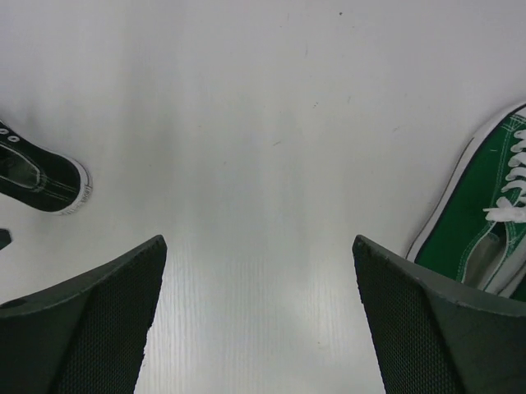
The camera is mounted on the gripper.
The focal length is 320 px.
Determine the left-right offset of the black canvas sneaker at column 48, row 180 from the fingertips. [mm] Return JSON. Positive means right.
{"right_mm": -211}
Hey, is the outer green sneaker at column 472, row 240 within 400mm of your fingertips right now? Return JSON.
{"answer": true}
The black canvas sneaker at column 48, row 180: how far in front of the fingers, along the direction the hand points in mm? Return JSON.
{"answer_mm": 140}
